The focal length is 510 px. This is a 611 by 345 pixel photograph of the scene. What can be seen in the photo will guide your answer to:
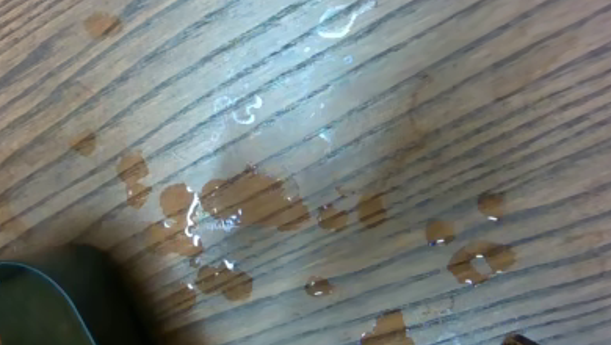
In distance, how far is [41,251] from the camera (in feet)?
0.641

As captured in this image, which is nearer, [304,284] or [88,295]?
[88,295]

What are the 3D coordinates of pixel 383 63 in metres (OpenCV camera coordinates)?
(0.025, -0.036, 0.173)

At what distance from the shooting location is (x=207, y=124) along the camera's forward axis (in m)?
0.182

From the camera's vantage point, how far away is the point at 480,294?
0.599 feet

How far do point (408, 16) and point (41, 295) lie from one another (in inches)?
6.83

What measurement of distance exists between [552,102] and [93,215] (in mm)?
167

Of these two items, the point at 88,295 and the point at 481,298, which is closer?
the point at 88,295

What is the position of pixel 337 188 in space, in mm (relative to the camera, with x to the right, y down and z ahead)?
(11, 6, 181)

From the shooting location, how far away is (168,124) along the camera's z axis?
0.600ft

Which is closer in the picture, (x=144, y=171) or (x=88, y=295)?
(x=88, y=295)

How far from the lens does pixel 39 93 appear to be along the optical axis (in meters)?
0.185

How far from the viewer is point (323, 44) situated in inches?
6.85

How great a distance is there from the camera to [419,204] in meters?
0.180

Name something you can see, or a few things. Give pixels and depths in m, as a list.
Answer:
- wet table (268, 193): 0.184 m

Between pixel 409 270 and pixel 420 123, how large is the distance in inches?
2.03

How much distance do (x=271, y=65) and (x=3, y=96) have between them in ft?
0.350

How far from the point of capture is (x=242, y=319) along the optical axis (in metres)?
0.192
